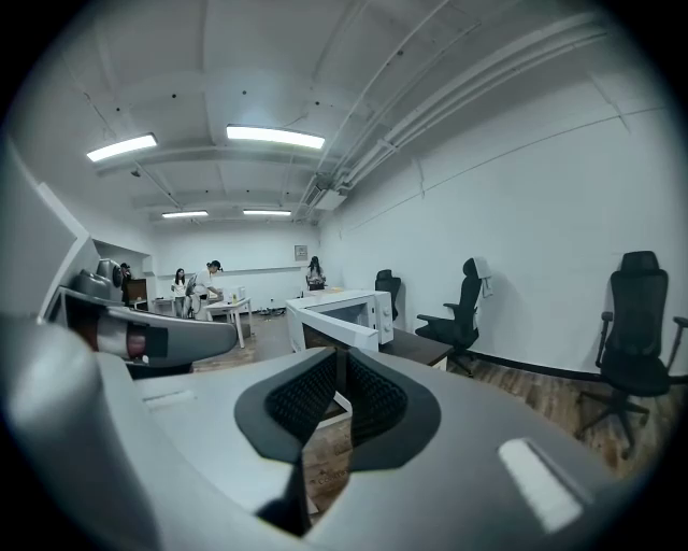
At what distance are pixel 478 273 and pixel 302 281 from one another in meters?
5.194

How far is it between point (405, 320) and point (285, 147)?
3694 mm

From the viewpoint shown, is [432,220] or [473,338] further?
[432,220]

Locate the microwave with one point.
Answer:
(341, 311)

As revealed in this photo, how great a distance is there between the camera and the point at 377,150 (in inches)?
75.80

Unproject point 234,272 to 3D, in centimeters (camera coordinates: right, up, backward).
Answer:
(-346.7, -7.0, -462.6)

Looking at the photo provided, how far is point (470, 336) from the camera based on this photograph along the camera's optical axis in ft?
4.001

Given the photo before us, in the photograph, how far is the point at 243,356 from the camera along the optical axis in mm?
2089

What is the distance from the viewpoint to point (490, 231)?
130.8cm

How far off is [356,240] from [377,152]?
194.2 centimetres

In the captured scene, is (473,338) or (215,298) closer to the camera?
(473,338)

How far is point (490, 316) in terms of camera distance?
133.6 cm

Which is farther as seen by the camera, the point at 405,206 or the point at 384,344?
the point at 405,206

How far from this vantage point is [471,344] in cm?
121.6

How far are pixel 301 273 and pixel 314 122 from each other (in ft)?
14.651

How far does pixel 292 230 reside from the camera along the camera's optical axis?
551.7 centimetres

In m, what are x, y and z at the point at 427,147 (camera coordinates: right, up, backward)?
(1.181, 1.732, -1.825)

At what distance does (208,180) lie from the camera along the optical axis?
9.327ft
